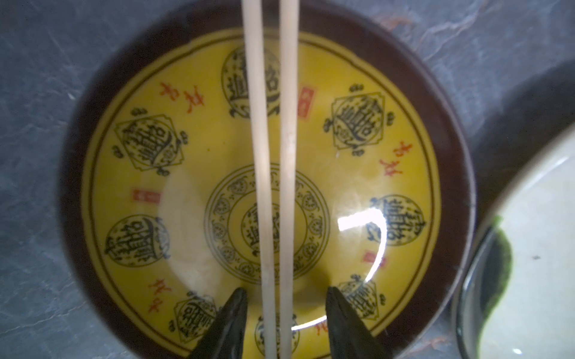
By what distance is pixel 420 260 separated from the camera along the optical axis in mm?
86

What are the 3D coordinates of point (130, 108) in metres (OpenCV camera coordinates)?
(-0.051, -0.023, 0.066)

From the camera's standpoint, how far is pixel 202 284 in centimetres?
9.3

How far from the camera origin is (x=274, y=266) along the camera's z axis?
0.09 m

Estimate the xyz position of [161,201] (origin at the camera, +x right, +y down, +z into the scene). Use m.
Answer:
(-0.051, 0.007, 0.082)

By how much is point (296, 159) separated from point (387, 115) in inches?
1.41

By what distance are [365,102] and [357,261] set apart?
0.213 feet

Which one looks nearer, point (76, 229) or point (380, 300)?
point (76, 229)

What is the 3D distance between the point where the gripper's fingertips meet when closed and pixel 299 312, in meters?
0.01

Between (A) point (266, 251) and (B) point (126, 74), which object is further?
(A) point (266, 251)

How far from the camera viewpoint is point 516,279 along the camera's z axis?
9.7cm

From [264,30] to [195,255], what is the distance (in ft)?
0.28

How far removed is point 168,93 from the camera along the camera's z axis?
68 millimetres

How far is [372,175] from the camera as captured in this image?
0.08 metres

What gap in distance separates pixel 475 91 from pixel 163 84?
4.56 inches

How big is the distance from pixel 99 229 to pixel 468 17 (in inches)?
6.12

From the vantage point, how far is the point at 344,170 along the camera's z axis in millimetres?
82

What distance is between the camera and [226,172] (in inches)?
3.18

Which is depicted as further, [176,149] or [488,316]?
[488,316]

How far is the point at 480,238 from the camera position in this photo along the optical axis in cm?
7.4

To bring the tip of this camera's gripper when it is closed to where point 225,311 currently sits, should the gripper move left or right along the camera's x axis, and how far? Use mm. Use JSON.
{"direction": "left", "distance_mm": 22}

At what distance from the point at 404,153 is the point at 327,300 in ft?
0.22

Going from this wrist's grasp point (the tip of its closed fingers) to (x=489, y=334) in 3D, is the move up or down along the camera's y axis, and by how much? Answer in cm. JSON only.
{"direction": "down", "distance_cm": 2.3}

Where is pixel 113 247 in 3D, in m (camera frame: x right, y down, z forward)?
(-0.069, 0.025, 0.080)

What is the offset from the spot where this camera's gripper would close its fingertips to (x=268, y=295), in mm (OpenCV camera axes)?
(-8, -1, -2)
